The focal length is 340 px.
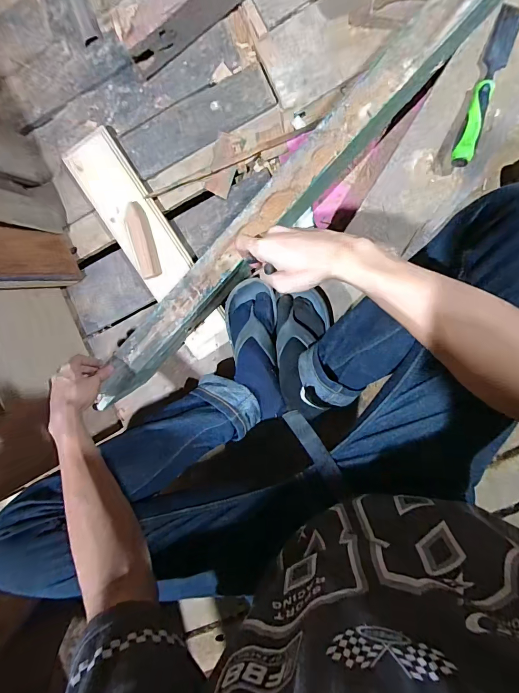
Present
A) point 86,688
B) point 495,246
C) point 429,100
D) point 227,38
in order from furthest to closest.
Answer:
point 227,38
point 429,100
point 495,246
point 86,688

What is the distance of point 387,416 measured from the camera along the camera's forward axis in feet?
1.368

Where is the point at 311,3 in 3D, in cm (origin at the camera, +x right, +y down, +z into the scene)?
(10.0, -65.7, 65.3)

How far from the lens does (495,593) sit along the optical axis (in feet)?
0.754

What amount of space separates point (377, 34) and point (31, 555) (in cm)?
101.2

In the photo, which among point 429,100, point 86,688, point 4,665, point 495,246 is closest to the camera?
point 86,688

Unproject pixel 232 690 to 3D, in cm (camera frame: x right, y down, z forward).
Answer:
(-1.8, 22.9, 22.7)

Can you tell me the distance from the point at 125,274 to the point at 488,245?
0.649m

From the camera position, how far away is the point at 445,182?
0.586m

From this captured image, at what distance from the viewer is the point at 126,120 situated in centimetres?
70.6

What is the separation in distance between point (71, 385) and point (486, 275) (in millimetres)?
554

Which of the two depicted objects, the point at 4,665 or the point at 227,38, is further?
the point at 227,38

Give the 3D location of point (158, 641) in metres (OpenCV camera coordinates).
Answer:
(-0.085, 0.250, 0.289)

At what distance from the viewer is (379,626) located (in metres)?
0.231

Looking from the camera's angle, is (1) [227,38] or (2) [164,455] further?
(1) [227,38]

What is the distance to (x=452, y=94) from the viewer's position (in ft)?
1.852

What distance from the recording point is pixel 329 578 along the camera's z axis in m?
0.291

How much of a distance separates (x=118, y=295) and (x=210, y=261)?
286mm

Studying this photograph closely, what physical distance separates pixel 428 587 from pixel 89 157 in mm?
837

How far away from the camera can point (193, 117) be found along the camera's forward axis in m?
0.675

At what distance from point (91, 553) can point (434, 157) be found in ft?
2.528

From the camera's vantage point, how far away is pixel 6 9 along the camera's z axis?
2.287ft

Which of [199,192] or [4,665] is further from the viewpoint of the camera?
[199,192]
